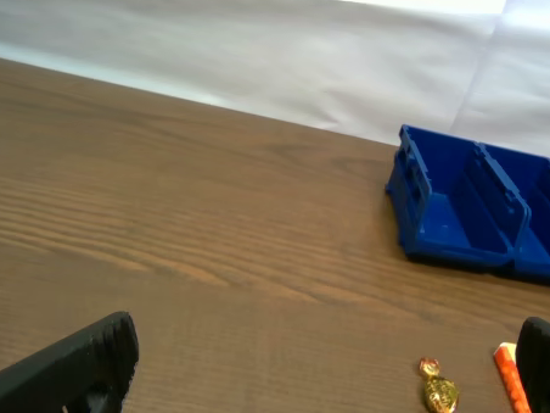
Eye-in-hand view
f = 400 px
sideways offset of the gold candy from fingertips (mm) = right: 74
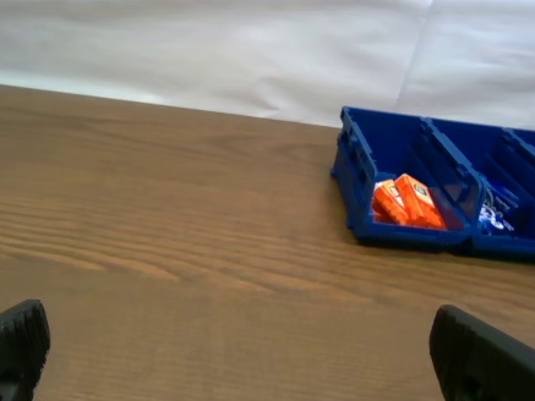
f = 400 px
sideways offset of the tray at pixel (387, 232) from fingertips (mm) = right: 127
